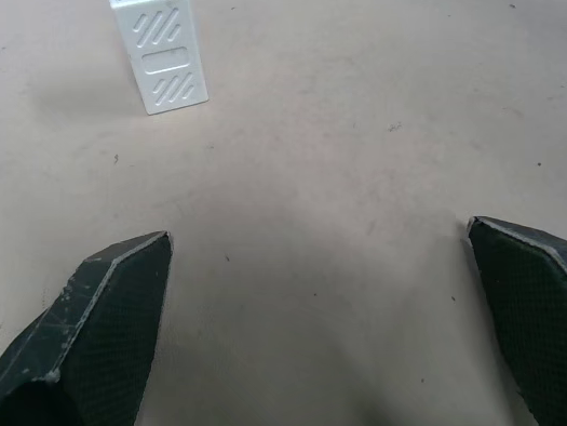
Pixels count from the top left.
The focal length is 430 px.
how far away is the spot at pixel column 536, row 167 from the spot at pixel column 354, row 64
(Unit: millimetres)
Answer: 67 millimetres.
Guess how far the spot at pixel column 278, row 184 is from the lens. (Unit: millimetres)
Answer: 117 millimetres.
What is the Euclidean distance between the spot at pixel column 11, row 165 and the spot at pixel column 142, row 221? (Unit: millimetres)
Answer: 46 millimetres.
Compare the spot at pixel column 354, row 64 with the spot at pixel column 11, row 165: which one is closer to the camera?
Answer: The spot at pixel column 11, row 165.
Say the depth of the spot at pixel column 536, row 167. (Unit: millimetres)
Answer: 119 millimetres.
